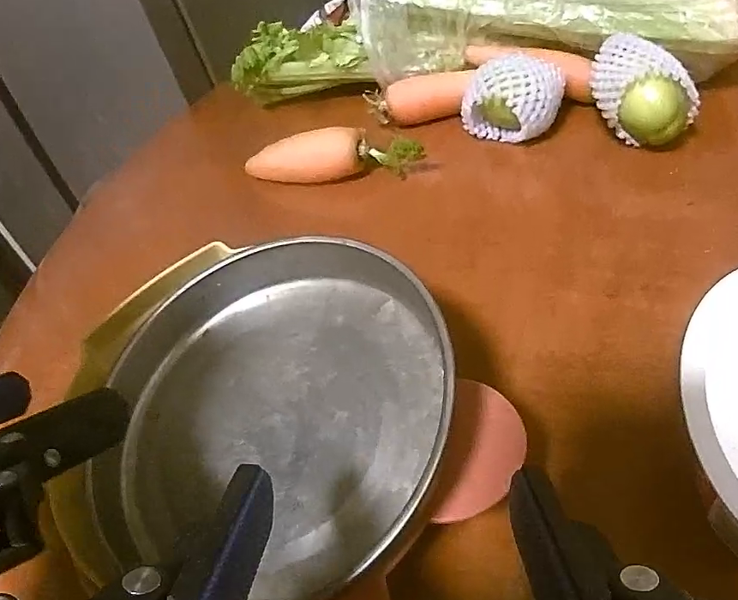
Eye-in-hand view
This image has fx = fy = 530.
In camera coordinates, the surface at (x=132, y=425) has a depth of 7.4 inches.
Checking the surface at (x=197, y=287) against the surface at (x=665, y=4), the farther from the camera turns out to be the surface at (x=665, y=4).
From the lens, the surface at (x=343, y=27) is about 14.6 inches away.
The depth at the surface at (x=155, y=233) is 13.7 inches.
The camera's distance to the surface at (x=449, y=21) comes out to 12.7 inches.
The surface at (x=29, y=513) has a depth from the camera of 3.7 inches.
